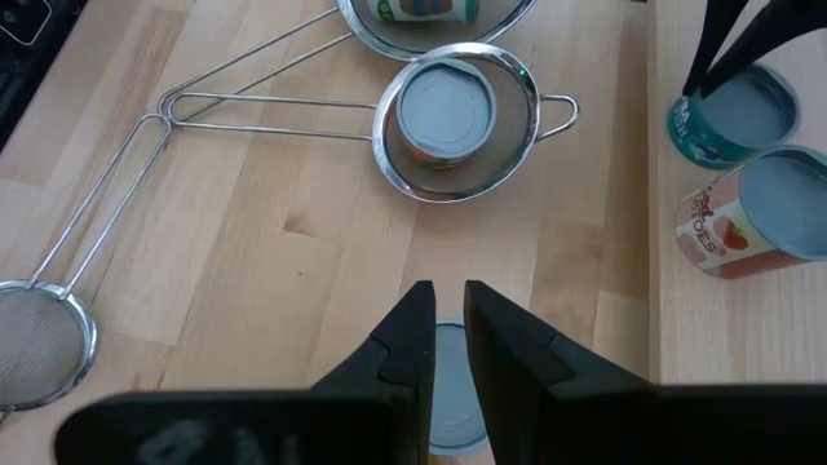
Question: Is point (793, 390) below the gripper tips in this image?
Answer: yes

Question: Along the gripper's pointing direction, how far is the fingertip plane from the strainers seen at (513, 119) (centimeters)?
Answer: 19 centimeters

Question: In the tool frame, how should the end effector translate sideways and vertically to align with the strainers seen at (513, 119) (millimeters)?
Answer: right by 57 millimeters, up by 29 millimeters

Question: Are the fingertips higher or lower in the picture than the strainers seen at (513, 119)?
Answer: lower

